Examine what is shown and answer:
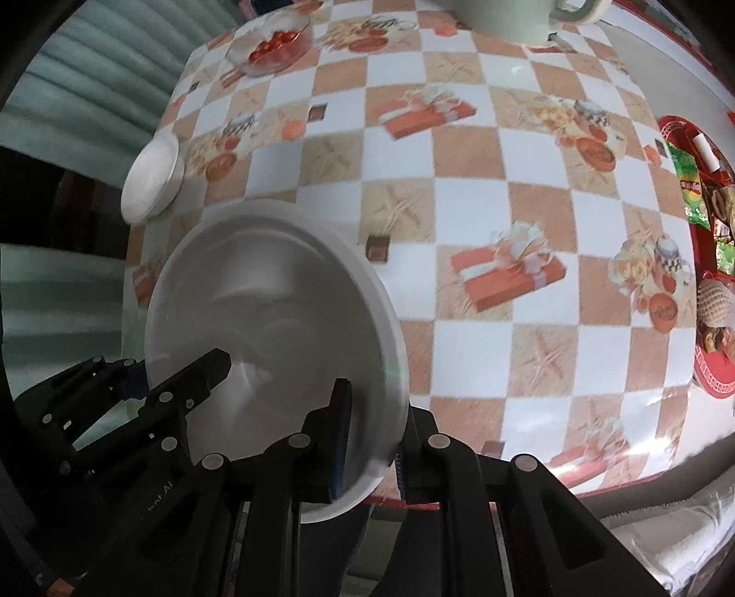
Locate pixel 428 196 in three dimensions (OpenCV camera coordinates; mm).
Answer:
(53, -100, 231)

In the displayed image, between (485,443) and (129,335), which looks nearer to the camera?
(485,443)

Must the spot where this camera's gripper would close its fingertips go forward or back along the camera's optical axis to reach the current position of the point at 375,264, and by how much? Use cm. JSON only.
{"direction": "forward", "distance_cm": 11.0}

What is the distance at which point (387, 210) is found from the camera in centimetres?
23.8

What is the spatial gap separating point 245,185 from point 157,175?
184 mm

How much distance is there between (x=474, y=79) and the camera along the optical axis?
0.705ft

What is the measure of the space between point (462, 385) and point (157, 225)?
1.394 feet

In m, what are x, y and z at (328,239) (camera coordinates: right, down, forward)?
(-0.014, -0.025, 0.097)

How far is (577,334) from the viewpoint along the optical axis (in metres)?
0.202

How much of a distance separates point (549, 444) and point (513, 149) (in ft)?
0.925

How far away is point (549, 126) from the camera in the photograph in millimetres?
201

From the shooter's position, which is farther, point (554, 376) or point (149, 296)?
point (149, 296)

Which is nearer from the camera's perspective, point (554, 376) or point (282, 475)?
point (282, 475)

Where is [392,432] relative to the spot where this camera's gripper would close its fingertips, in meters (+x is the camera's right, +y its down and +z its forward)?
(0.007, 0.004, -0.043)

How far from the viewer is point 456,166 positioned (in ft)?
0.738

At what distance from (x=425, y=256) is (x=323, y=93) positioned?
22.7 cm

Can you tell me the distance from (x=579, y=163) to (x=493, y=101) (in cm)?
10.9

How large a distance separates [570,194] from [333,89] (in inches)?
10.85

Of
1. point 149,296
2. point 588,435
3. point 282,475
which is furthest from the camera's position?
point 149,296

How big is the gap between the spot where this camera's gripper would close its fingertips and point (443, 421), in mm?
132

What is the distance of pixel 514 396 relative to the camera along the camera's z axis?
21.4 centimetres

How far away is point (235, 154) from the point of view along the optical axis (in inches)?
10.78

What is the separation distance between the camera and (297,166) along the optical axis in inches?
10.09

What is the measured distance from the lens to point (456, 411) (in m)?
0.224

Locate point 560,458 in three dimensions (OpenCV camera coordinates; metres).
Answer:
(0.188, 0.145, 0.199)

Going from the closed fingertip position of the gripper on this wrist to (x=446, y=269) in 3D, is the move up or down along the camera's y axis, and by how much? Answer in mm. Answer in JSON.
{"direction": "up", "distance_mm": 70}

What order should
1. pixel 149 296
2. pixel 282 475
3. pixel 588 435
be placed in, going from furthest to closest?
pixel 149 296
pixel 588 435
pixel 282 475
